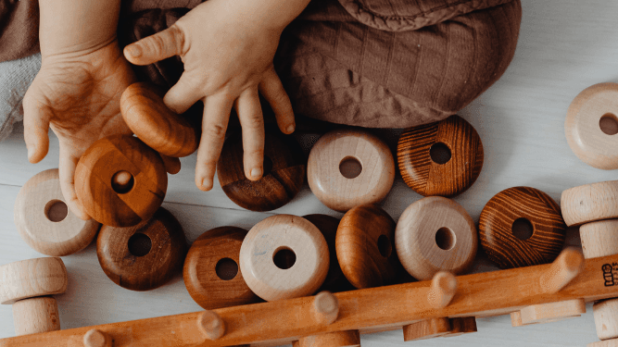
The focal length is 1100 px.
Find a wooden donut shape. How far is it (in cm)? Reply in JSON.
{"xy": [111, 186], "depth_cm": 58.3}
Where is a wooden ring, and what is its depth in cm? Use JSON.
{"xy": [522, 228], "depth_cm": 63.8}
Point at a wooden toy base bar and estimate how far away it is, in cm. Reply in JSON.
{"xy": [306, 322], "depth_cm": 57.6}
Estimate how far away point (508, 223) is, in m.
0.629
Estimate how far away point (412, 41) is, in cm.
60.7
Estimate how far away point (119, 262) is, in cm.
63.5
